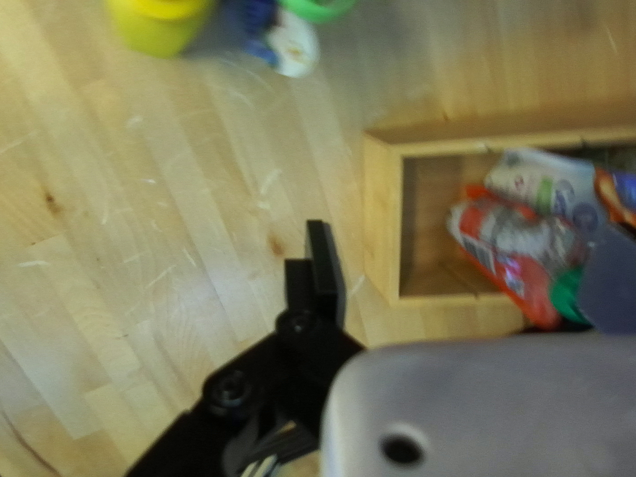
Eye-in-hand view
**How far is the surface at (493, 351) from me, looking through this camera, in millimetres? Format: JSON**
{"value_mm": 94}

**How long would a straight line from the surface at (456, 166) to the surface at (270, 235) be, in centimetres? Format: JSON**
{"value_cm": 16.3}

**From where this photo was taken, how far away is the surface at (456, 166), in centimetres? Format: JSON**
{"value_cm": 39.4}

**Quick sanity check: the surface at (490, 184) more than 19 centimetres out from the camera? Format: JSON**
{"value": true}

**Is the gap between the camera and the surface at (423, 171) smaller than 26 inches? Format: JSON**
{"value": true}

